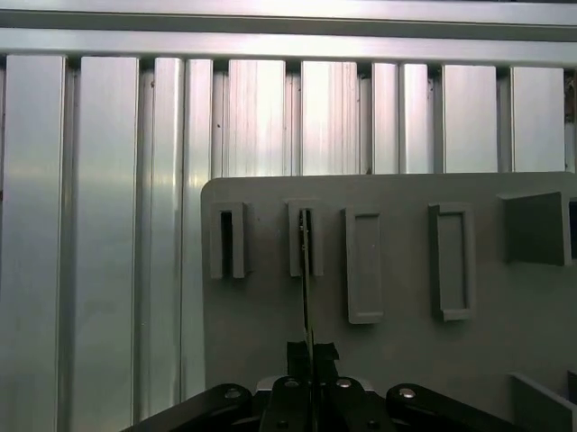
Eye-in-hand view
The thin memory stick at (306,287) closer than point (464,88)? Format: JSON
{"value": true}
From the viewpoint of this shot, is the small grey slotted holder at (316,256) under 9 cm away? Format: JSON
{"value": false}
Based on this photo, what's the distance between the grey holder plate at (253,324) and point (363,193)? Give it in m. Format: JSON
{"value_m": 0.089}
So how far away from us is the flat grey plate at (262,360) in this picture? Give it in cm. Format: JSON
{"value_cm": 18.3}
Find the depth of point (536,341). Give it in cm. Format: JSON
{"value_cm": 18.8}
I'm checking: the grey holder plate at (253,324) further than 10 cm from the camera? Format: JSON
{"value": true}
